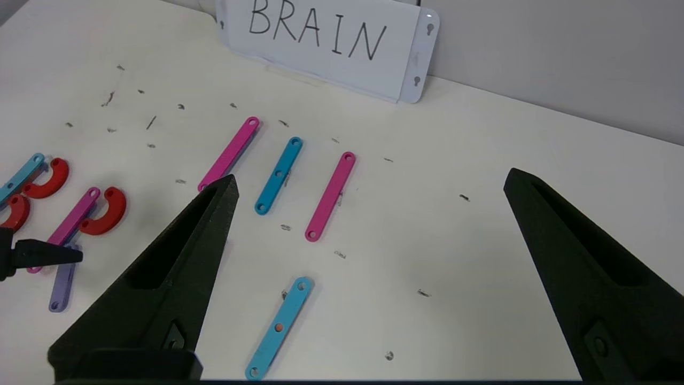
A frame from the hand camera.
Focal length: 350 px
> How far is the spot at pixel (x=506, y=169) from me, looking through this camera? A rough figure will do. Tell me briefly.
That's 0.43 meters.
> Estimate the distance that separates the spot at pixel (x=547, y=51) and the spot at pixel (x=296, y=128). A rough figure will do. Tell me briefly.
Roughly 0.33 meters.
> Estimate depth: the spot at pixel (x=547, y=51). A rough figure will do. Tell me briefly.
Somewhere near 0.40 meters.
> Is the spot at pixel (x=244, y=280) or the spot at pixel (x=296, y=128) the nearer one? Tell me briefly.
Should be the spot at pixel (x=244, y=280).
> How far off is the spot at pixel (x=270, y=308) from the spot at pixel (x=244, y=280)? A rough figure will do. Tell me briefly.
Just about 0.05 meters.
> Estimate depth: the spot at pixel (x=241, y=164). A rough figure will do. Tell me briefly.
The depth is 0.48 meters.
